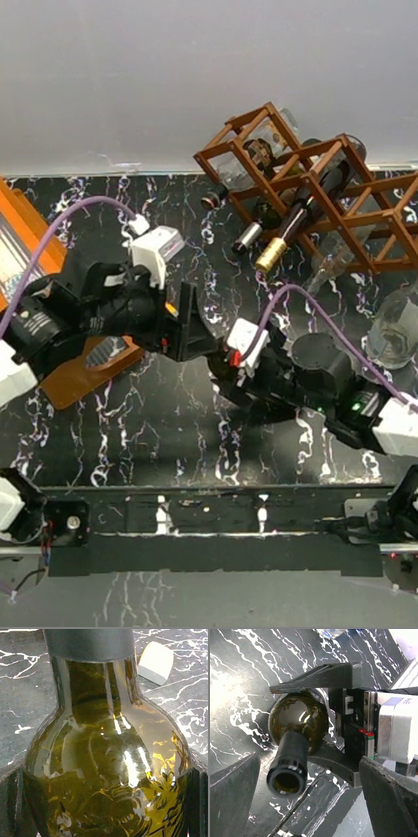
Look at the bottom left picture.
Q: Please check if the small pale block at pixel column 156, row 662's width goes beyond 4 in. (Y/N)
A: N
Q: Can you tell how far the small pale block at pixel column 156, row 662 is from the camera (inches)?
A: 12.6
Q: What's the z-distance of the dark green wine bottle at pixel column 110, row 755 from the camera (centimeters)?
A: 8.0
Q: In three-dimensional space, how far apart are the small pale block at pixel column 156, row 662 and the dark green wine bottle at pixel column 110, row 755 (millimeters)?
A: 262
